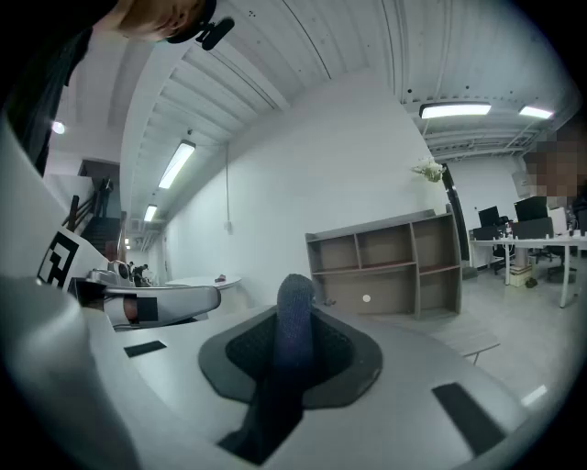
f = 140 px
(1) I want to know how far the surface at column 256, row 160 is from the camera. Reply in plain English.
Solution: Approximately 135.6 cm.
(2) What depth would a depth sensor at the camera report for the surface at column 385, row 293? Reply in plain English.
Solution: The camera is 75.5 cm from the surface at column 385, row 293.
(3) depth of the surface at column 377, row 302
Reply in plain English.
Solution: The surface at column 377, row 302 sits about 77.5 cm away.
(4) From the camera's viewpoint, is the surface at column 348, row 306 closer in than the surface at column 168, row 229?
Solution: yes
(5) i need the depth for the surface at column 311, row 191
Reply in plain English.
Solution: The camera is 104.2 cm from the surface at column 311, row 191.
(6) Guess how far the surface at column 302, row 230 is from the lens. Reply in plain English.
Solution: The camera is 107.0 cm from the surface at column 302, row 230.
